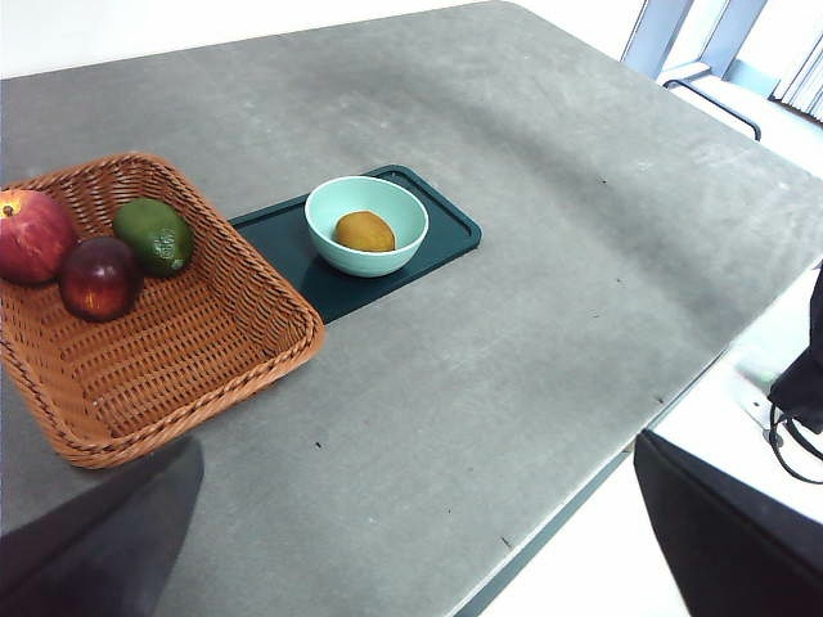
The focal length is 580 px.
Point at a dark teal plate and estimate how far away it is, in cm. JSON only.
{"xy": [275, 230], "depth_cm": 61.3}
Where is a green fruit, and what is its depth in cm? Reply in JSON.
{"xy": [147, 224], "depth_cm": 49.6}
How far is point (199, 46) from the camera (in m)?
0.853
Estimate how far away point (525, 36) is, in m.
1.101
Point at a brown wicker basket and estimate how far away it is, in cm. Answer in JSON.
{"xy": [112, 388], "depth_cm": 44.5}
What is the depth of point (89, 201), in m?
0.539
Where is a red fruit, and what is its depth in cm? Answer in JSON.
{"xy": [39, 237], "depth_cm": 45.8}
